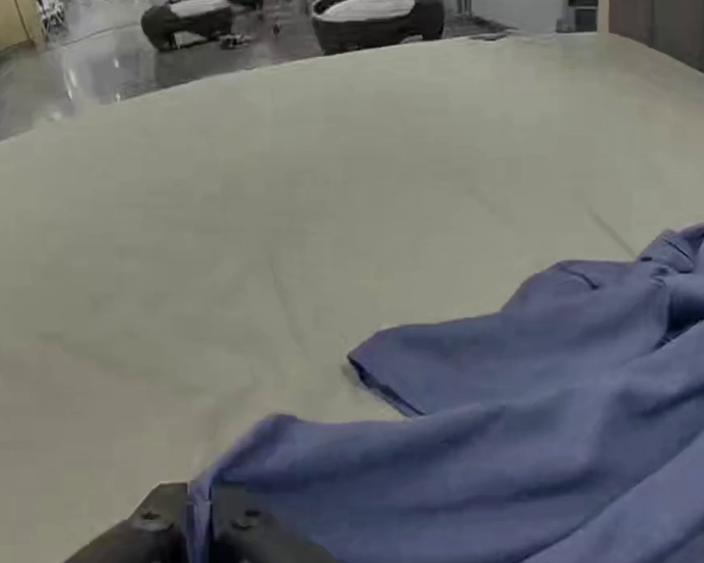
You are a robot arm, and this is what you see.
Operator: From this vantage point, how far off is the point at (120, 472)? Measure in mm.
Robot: 224 millimeters.
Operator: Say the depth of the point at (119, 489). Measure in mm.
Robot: 216 millimeters.
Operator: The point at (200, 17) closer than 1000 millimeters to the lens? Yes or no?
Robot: No.
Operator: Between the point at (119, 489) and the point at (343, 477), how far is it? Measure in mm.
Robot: 138 millimeters.
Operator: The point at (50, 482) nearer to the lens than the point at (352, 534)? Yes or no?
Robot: No.
